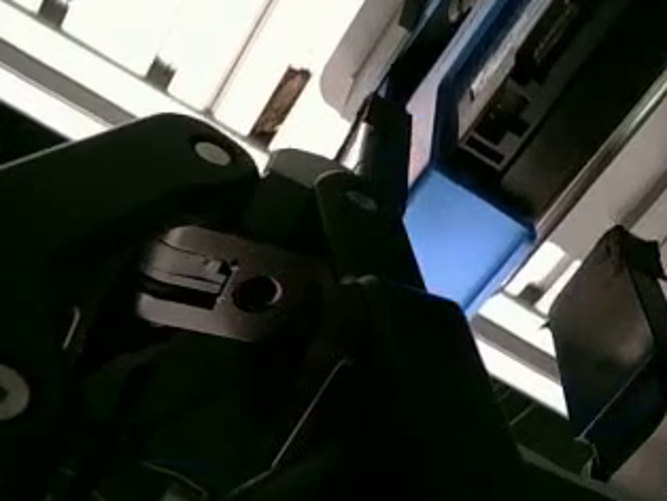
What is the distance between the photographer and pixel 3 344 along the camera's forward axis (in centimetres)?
7.2

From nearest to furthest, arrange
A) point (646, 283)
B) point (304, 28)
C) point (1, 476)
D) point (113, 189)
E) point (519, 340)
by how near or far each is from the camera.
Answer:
point (1, 476) < point (113, 189) < point (646, 283) < point (304, 28) < point (519, 340)

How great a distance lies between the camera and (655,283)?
0.134 m

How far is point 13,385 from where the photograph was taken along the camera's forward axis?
6.9 cm

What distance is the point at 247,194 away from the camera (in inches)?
4.30

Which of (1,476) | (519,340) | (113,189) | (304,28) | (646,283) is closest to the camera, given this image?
(1,476)

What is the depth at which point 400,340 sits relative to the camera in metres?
0.085

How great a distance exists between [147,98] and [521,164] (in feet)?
0.655

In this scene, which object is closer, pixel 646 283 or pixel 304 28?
pixel 646 283

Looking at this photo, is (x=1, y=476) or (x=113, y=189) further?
(x=113, y=189)

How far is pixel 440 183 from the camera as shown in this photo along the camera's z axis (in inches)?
5.17

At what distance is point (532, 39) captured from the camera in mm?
126

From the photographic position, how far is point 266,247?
0.104m

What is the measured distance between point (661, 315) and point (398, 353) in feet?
0.198

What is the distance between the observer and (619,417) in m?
0.118

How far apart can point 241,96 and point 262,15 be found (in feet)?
0.098

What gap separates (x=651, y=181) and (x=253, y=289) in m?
0.216

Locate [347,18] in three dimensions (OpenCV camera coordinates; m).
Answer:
(0.005, -0.077, 0.281)

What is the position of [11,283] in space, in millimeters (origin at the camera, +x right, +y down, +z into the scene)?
(-28, 3, 78)

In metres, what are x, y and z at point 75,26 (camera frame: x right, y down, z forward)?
(-0.086, -0.076, 0.294)

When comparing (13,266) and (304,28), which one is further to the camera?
(304,28)

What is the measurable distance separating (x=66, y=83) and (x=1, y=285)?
0.808 feet
